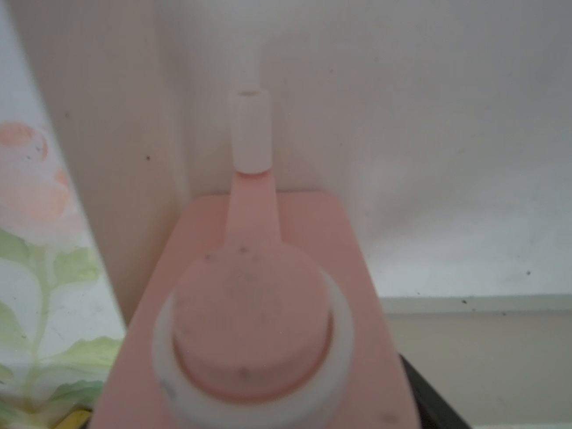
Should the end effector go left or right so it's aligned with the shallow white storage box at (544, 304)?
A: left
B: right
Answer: B
